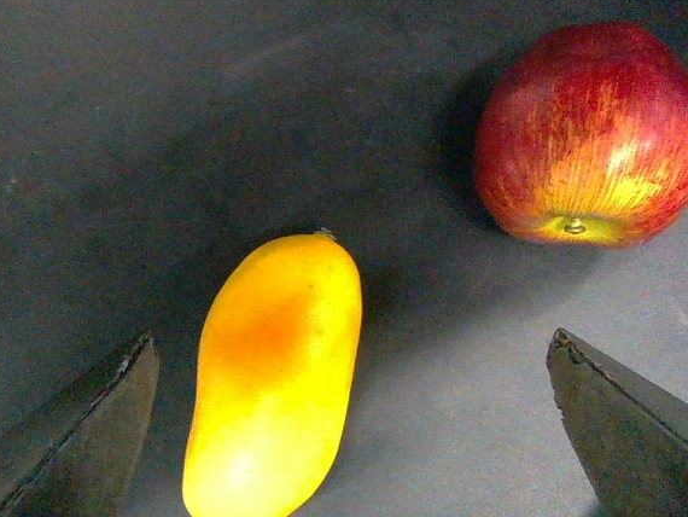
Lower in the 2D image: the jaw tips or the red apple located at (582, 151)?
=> In the 2D image, the jaw tips appear lower than the red apple located at (582, 151).
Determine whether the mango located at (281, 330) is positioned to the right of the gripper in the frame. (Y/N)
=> N
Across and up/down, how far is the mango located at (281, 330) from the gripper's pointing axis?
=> Move 15 millimetres to the left and 45 millimetres down.
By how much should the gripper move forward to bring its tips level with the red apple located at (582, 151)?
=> 68 millimetres along the approach axis.
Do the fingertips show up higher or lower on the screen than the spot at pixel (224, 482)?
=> In the photo, the fingertips appear higher than the spot at pixel (224, 482).
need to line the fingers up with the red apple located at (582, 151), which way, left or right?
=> Should be right.
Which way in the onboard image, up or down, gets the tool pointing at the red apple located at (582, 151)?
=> Move the hand up.
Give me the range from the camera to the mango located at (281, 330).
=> Roughly 170 millimetres.
